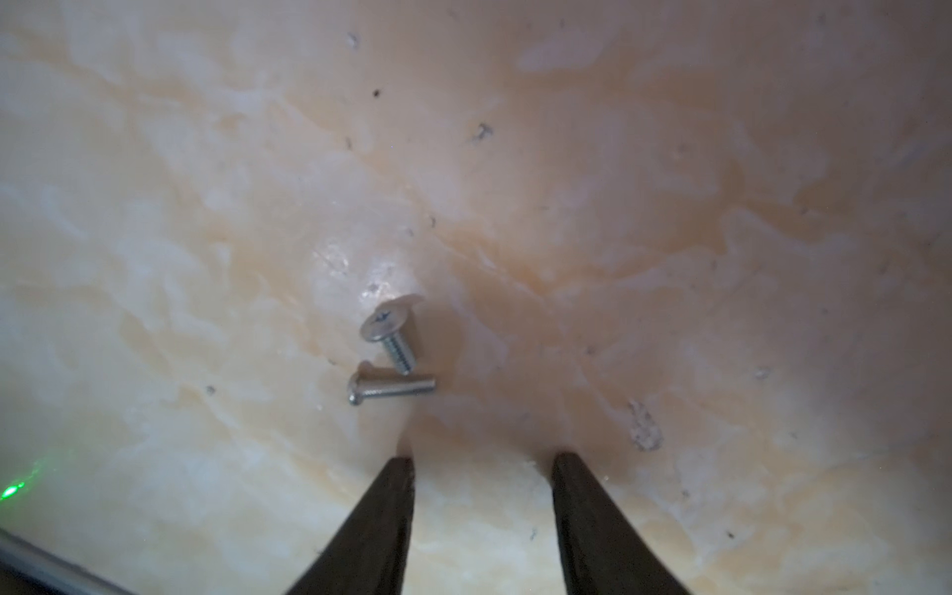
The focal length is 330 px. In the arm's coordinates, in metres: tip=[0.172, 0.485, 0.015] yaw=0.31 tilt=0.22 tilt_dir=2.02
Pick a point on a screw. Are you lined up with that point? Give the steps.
Screw: at (382, 327)
Going straight down, the gripper lands at: (479, 476)
Offset right in the image ≈ -0.025 m
Offset up in the image ≈ 0.044 m
Image right, in the arm's axes = (cos(yaw), sin(yaw)) = (cos(0.31), sin(0.31)) = (0.952, 0.305)
Image up, in the arm's axes = (-sin(yaw), cos(yaw)) = (-0.305, 0.952)
Move = offset right * image right + offset up * image up = -0.025 * (0.952, 0.305) + 0.044 * (-0.305, 0.952) = (-0.037, 0.034) m
Target = tip + move = (0.172, 0.485) + (-0.037, 0.034) = (0.135, 0.519) m
Length of the move = sqrt((-0.037)^2 + 0.034^2) = 0.050 m
Lined up (within 0.02 m)? 0.050 >= 0.02, so no
